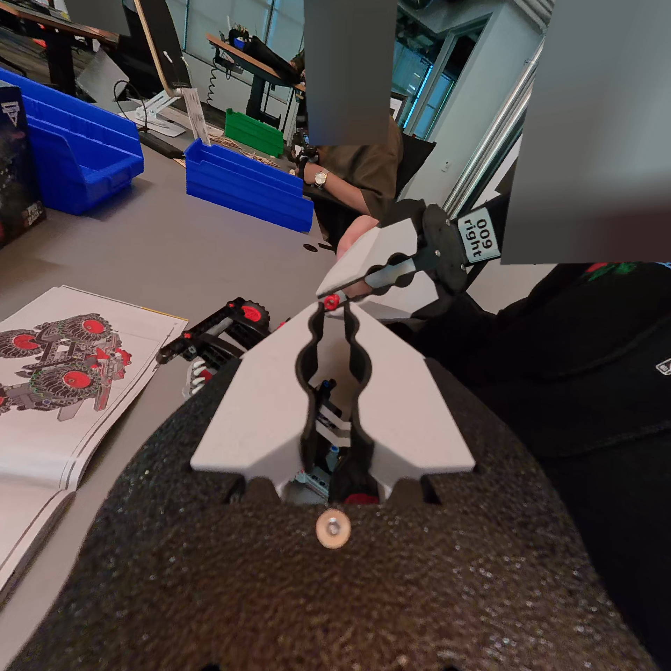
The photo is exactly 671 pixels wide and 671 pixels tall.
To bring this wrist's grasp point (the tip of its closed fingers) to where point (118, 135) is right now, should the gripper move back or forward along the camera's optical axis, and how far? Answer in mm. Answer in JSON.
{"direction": "forward", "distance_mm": 338}

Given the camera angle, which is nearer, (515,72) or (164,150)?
(164,150)

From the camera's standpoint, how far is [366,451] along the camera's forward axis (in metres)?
0.072

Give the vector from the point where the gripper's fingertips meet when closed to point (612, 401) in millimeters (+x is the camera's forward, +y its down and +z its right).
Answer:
(33, 58, 183)

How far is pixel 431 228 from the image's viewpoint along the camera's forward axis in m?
0.215

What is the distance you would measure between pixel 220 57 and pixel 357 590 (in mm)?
3238

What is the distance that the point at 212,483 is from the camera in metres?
0.061

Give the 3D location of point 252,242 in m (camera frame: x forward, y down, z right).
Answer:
(0.551, -0.182, -0.163)

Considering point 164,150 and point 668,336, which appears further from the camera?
point 164,150

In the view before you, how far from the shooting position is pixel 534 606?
0.042 meters

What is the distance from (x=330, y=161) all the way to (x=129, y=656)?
1284 millimetres

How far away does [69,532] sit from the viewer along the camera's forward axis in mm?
167

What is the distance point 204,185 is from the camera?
23.91 inches

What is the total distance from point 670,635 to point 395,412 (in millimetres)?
188

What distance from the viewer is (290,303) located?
0.442m

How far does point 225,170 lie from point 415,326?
1.742 ft

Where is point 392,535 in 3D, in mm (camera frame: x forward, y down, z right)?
(49, 35, 10)

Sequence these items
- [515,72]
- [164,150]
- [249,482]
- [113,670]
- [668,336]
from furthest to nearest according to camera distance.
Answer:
[515,72] > [164,150] > [668,336] > [249,482] > [113,670]

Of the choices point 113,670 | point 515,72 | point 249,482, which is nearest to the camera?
point 113,670

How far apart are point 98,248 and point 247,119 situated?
1.402 m

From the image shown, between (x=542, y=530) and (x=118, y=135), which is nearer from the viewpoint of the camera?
(x=542, y=530)

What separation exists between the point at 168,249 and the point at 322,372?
11.97 inches

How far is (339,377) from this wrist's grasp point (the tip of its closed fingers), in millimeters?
217

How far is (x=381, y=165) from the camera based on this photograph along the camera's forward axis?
3.301 feet

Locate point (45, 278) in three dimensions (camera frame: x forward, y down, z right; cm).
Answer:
(29.7, -6.1, -30.6)

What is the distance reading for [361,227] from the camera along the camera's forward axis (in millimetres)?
225

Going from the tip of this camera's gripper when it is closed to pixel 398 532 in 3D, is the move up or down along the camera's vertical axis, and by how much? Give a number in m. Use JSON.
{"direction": "down", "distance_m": 0.049}
